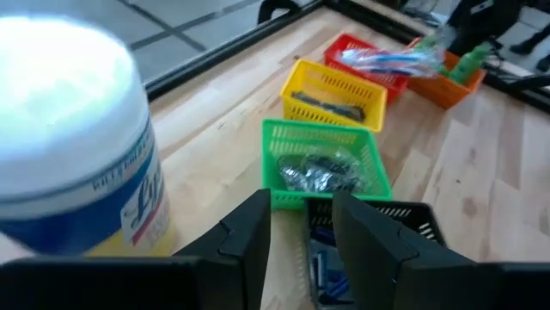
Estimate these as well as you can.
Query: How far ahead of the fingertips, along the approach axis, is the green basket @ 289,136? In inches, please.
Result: 10.6 inches in the pointing direction.
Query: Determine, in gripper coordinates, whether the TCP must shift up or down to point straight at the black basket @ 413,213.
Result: In the end effector's frame, the vertical direction toward the black basket @ 413,213 is down.
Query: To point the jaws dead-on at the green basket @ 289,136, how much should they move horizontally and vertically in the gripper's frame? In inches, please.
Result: It's 0.2 inches right and 1.8 inches down in the gripper's frame.
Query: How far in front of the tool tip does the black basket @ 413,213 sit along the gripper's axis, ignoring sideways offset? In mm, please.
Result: Still 192 millimeters.
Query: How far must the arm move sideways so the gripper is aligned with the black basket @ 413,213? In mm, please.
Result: My estimate is 152 millimeters right.
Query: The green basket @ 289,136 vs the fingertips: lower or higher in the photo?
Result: In the photo, the green basket @ 289,136 appears higher than the fingertips.
